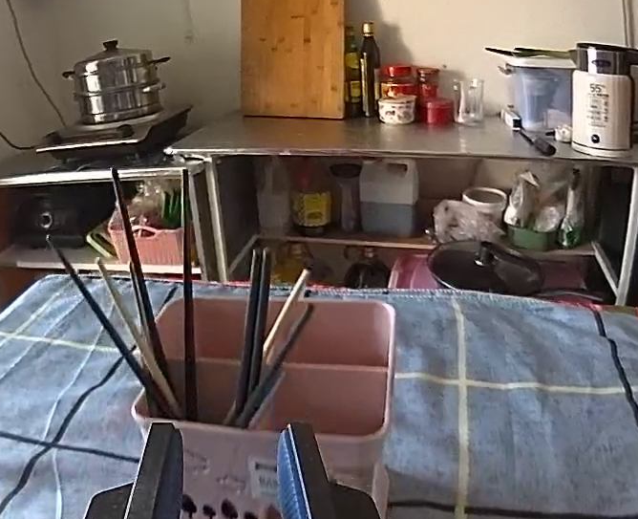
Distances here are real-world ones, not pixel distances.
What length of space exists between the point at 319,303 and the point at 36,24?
69.59 inches

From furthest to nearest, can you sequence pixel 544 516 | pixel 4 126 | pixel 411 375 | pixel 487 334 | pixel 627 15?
pixel 4 126
pixel 627 15
pixel 487 334
pixel 411 375
pixel 544 516

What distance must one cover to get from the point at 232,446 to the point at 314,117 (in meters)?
1.418

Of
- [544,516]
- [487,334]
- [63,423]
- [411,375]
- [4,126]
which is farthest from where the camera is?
[4,126]

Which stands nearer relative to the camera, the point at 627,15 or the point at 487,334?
the point at 487,334

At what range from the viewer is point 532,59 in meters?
1.313

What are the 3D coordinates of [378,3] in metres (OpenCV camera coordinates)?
(0.188, -0.721, 1.553)

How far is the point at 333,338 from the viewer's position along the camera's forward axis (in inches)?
14.75

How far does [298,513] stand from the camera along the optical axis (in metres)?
0.095

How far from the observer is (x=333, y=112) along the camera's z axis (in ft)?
5.273

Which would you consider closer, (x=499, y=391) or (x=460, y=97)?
(x=499, y=391)

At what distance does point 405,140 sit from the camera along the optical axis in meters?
1.351

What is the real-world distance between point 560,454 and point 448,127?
1172 mm

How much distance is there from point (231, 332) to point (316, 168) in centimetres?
130.9

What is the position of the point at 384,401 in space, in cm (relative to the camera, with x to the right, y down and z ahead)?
(3.9, 8.2, 33.5)

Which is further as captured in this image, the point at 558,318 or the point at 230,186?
the point at 230,186

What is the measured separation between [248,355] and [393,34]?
148.4 cm

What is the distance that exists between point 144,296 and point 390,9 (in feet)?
4.780

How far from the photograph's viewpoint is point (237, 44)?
1.677m

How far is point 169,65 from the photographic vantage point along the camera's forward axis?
5.681ft

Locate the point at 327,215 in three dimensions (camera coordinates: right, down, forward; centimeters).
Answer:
(2.4, -12.5, 168.1)

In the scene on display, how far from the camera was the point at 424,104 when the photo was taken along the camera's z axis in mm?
1547

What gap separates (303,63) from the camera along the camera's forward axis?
1595 mm
